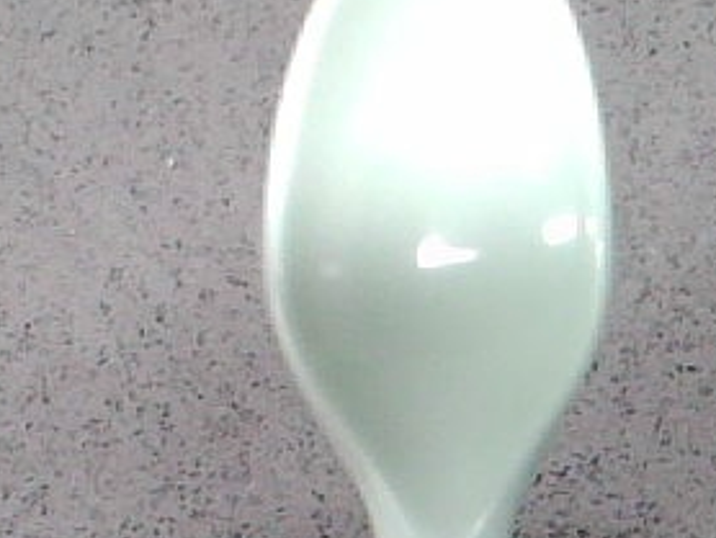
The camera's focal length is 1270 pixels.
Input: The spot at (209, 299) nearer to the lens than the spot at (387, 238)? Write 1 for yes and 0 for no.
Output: 0
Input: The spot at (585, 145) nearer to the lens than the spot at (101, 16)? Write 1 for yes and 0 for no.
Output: 1
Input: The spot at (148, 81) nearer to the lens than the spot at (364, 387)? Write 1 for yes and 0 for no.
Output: 0
